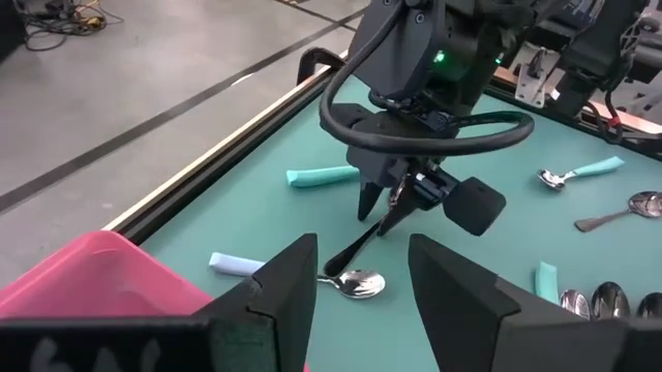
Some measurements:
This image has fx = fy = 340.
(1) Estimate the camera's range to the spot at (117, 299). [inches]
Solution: 10.2 in
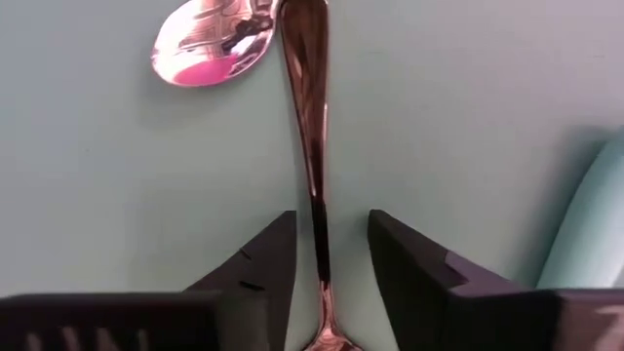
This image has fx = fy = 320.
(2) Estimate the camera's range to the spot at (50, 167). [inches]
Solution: 3.5 in
